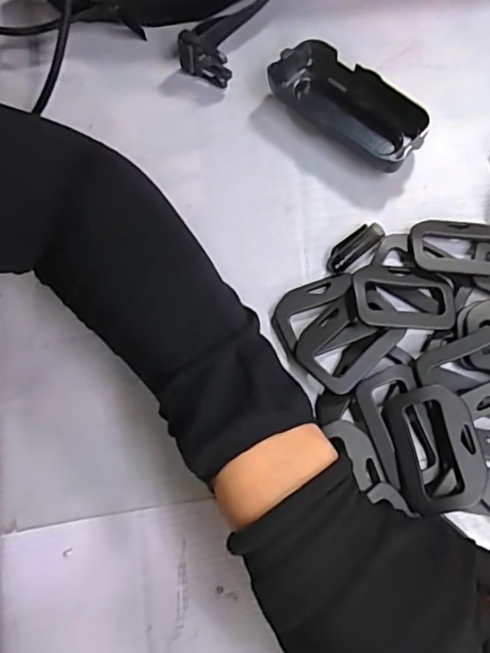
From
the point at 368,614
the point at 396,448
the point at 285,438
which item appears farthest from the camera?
the point at 396,448

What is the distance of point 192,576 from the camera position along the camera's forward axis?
0.923ft

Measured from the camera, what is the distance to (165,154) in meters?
0.367

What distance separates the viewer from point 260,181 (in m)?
0.350

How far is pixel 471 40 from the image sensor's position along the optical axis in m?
0.377

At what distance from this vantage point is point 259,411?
234 millimetres

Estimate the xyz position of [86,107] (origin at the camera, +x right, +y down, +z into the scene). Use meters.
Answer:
(-0.103, -0.149, 0.379)

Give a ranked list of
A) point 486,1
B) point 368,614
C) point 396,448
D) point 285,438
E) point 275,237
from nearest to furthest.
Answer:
point 368,614 < point 285,438 < point 396,448 < point 275,237 < point 486,1

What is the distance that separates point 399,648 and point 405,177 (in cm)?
26.0

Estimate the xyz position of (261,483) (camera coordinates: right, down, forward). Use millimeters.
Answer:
(9, 60, 226)

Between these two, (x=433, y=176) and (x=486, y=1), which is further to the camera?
(x=486, y=1)

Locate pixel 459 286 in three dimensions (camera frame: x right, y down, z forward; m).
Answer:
(0.129, -0.025, 0.311)

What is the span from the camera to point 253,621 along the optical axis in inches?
10.78

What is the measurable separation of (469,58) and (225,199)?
8.43 inches

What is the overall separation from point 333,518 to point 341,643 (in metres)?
0.042

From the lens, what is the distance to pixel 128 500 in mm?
295

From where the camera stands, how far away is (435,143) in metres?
0.351

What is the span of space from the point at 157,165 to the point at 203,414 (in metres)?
0.193

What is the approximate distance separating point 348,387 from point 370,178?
14.3cm

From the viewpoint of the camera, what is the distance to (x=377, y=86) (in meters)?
0.349

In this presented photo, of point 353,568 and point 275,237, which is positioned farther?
point 275,237

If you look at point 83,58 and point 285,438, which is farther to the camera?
point 83,58

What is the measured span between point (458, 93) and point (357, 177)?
0.347 feet
